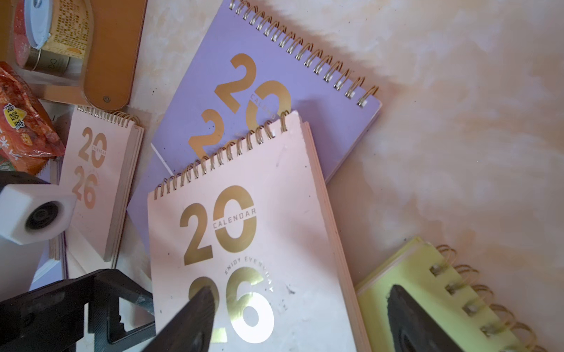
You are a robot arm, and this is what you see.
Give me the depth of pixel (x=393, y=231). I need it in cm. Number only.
12.4
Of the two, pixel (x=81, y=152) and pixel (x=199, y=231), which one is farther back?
pixel (x=81, y=152)
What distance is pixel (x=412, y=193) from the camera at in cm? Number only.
11.9
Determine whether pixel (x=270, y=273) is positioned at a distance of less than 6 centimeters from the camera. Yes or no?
no
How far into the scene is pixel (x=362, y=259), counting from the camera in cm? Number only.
13.3
